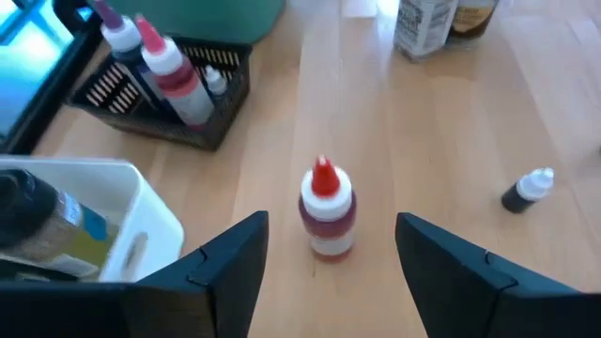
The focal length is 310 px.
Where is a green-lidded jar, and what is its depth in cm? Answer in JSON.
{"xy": [57, 235], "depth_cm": 18.6}
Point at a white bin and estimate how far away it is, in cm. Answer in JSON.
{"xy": [105, 182], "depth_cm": 22.6}
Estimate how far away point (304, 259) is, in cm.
24.1
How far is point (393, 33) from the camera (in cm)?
36.7
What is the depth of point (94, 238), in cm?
21.2
